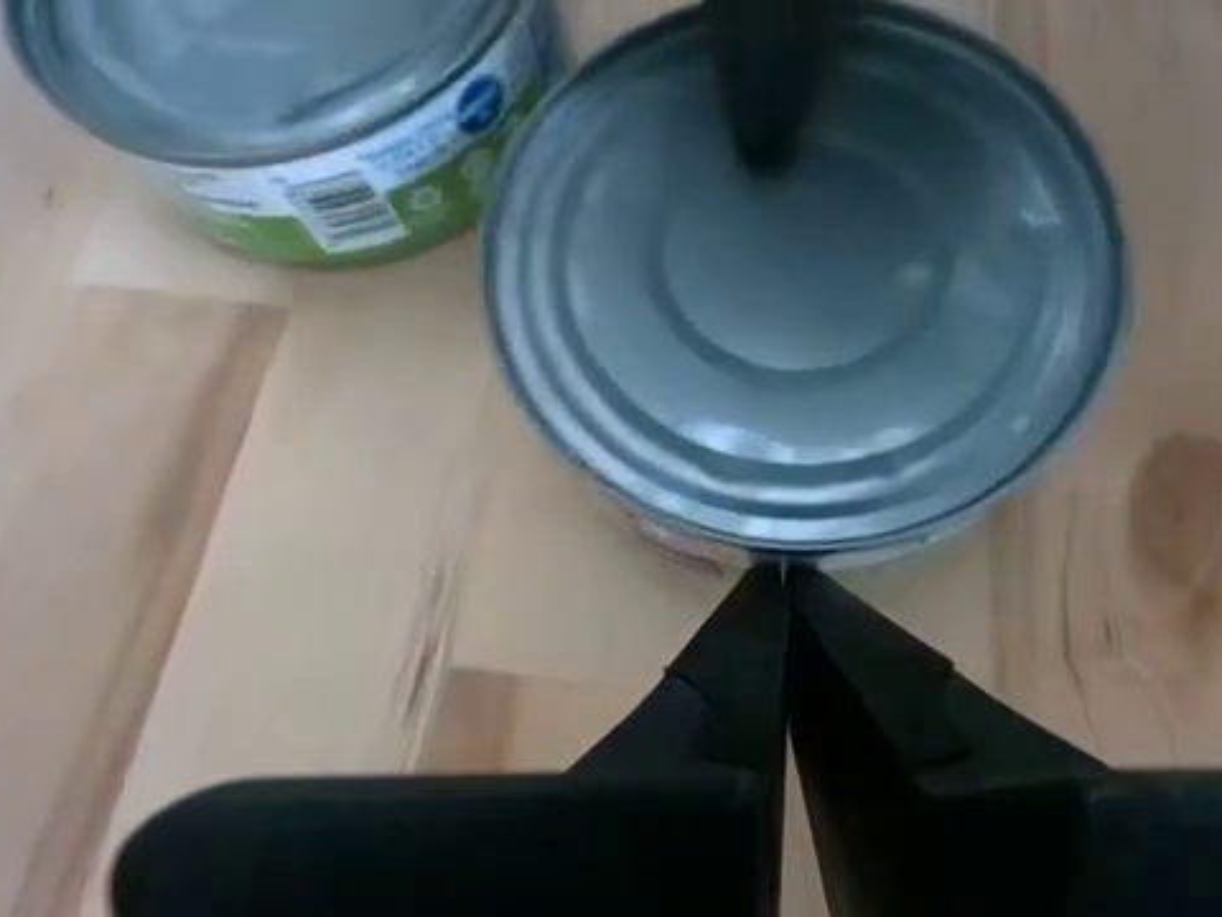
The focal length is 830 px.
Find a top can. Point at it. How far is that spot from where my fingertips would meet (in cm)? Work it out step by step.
Where the fingertips would meet: pixel (796, 602), depth: about 10.9 cm
Top can: pixel (204, 80), depth: about 12.5 cm
Forward = object depth - fingertip depth = 12.5 - 10.9 = 1.6 cm
Right of the fingertips: about -8.9 cm
Down from the fingertips: about -7.7 cm
Distance = sqrt(forward^2 + right^2 + down^2) = sqrt(1.6^2 + (-8.9)^2 + (-7.7)^2) = 11.9 cm
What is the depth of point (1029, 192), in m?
0.114
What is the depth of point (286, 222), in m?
0.132
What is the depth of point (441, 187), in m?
0.137
